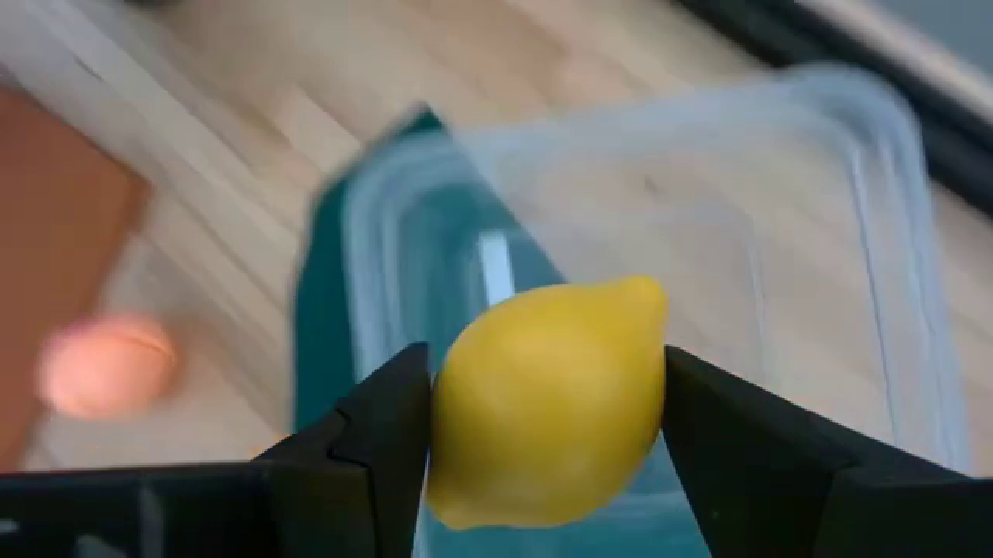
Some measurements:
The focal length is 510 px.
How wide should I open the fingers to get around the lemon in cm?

around 4.2 centimeters

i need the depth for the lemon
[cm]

around 8.3 centimeters

